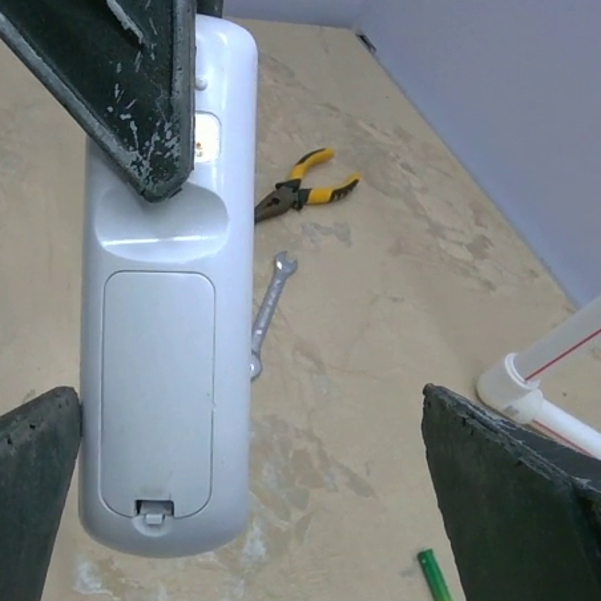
**How should I move, left or right, to get my gripper in line with the silver wrench?**
Right

**Along the gripper's forward direction, how far do the fingertips have left to the silver wrench?**
Roughly 11.1 inches

